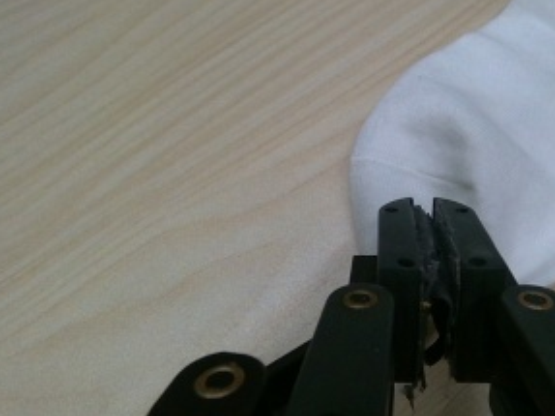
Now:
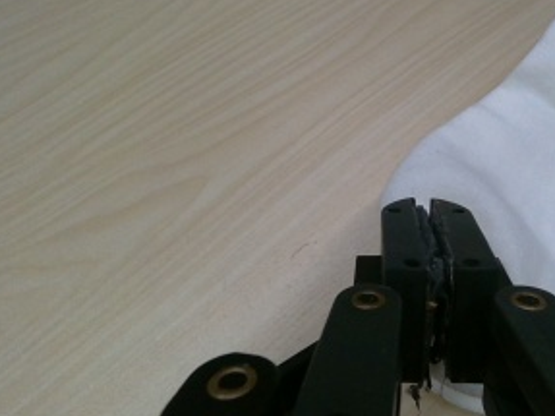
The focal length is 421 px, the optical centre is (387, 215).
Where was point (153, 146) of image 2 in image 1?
[202, 183]
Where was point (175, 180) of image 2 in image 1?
[237, 246]
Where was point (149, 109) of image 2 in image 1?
[196, 121]
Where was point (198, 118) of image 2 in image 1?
[269, 140]
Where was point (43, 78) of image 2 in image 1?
[46, 68]
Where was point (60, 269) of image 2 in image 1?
[56, 403]
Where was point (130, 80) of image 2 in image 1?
[167, 74]
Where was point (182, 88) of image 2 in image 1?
[243, 88]
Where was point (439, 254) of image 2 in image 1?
on the gripper
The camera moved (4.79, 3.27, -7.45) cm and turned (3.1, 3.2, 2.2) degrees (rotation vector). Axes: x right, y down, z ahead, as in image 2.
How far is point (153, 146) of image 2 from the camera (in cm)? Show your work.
In image 1: (202, 183)
Lens distortion: small
With the camera's turn undone = (202, 183) rotated by (-3.1, -3.2, -2.2) degrees = (173, 213)
Shift in y = 213 - 146 = 67 px
Pixels from centre = 213 - 215 = -2 px
Depth = (focal length * move down - pixels from centre * move ahead) / shift = (421 * 3.27 - (-2) * (-7.45)) / 67 = (1376.67 - 14.9) / 67 = 1361.77 / 67 = 20.3 cm
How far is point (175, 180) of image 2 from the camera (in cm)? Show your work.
In image 1: (237, 246)
Lens distortion: small
With the camera's turn undone = (237, 246) rotated by (-3.1, -3.2, -2.2) degrees = (211, 276)
Shift in y = 276 - 180 = 96 px
Pixels from centre = 276 - 215 = 61 px
Depth = (focal length * move down - pixels from centre * move ahead) / shift = (421 * 3.27 - 61 * (-7.45)) / 96 = (1376.67 - (-454.45)) / 96 = 1831.12 / 96 = 19.1 cm
